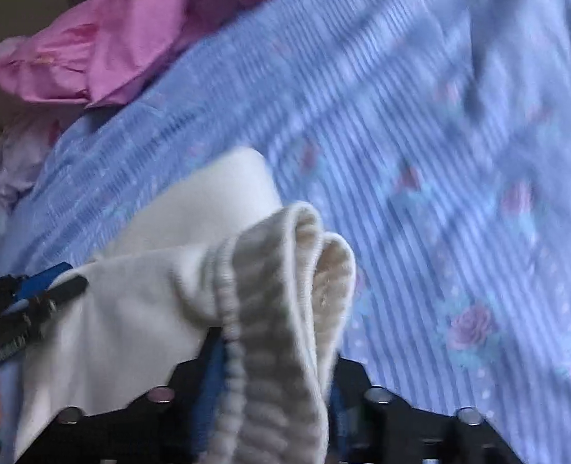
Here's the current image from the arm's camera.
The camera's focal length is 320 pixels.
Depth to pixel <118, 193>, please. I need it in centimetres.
31.5 centimetres
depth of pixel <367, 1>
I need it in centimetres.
25.6 centimetres
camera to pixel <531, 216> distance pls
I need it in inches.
4.7 inches
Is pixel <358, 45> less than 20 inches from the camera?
yes
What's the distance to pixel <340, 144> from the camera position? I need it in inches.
7.5 inches
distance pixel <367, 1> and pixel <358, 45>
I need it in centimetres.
9.8 centimetres
